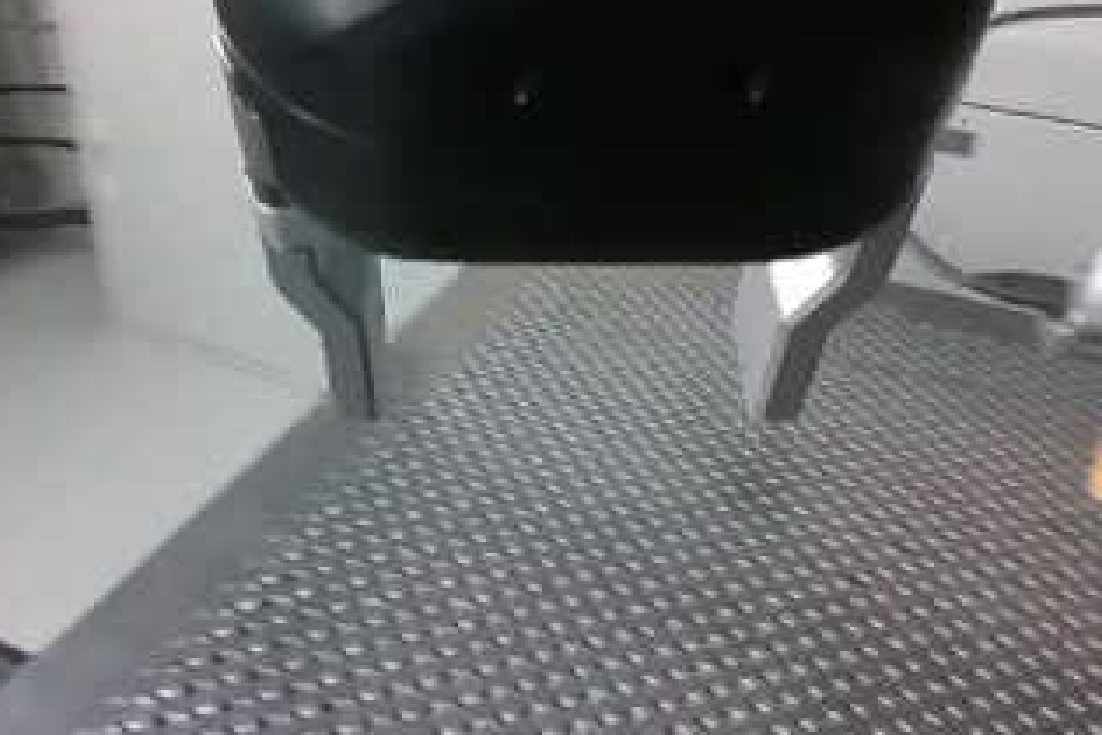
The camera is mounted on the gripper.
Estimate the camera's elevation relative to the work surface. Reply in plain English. The camera is 38.2 centimetres above the work surface.
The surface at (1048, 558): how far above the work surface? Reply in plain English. Relative to the work surface, the height of the surface at (1048, 558) is 0.0 centimetres.
